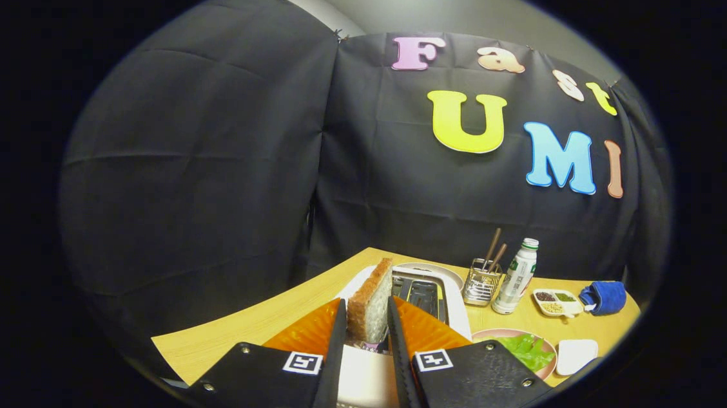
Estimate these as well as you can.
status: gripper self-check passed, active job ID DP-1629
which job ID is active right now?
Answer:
DP-1629
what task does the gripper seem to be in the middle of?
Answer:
moving bread at the toaster
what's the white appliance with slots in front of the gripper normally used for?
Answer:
toasting bread
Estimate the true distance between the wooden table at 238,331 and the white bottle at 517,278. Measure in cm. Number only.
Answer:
54.8
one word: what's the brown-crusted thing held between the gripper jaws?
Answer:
bread
